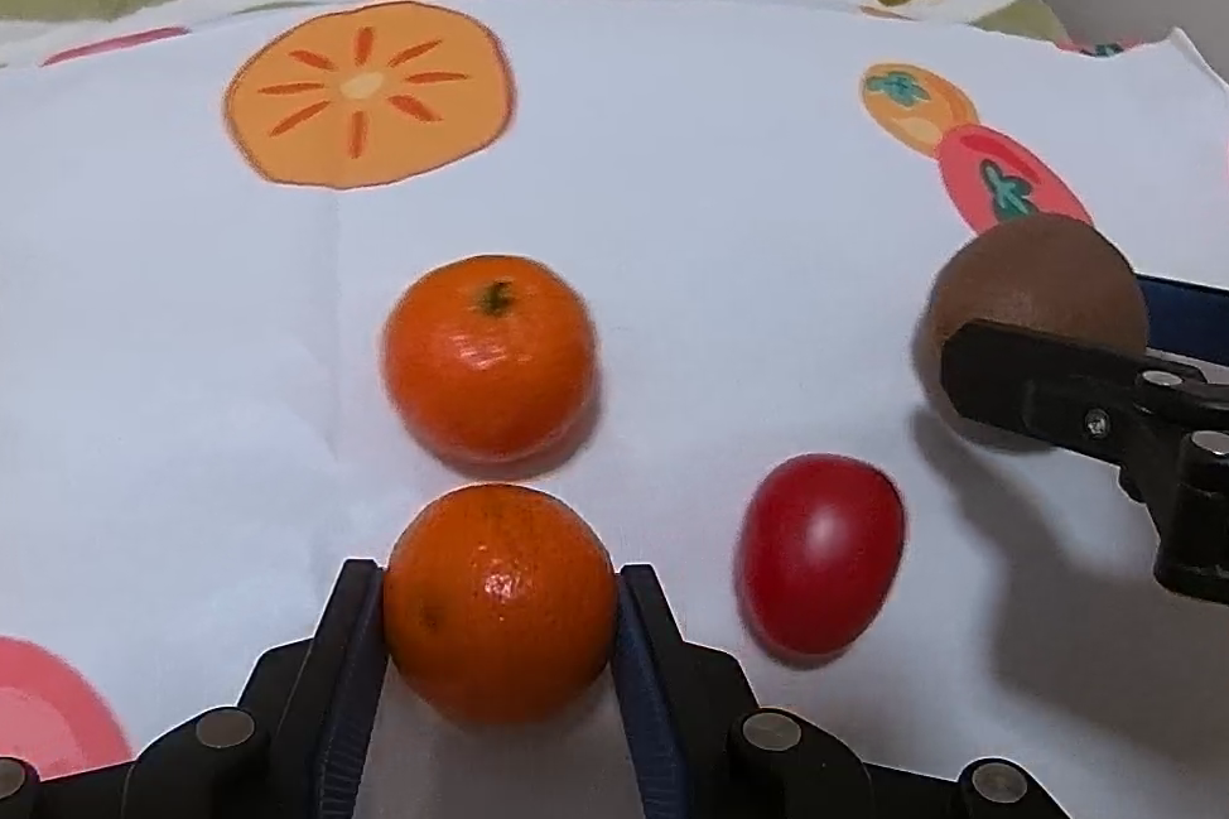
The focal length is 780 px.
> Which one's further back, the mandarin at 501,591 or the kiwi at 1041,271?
the kiwi
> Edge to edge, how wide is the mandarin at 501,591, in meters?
0.034m
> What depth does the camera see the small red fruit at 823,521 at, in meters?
0.119m
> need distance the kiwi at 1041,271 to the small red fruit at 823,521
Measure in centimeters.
7.9cm
